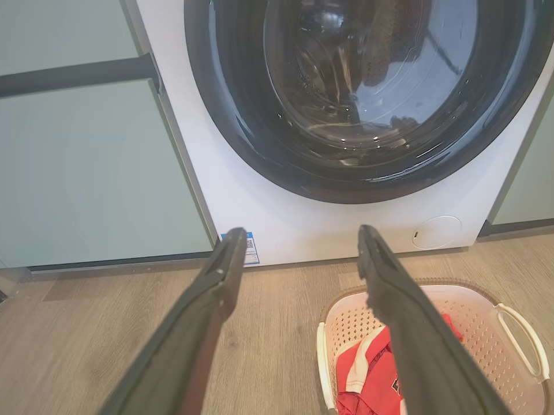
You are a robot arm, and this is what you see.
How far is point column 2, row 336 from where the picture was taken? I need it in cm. 70.1 centimetres
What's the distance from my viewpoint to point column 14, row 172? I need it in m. 0.535 metres
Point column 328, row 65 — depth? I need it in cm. 41.6 centimetres
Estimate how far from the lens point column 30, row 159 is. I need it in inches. 20.2 inches
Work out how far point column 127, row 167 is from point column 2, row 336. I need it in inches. 22.0 inches
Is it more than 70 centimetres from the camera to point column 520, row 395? no
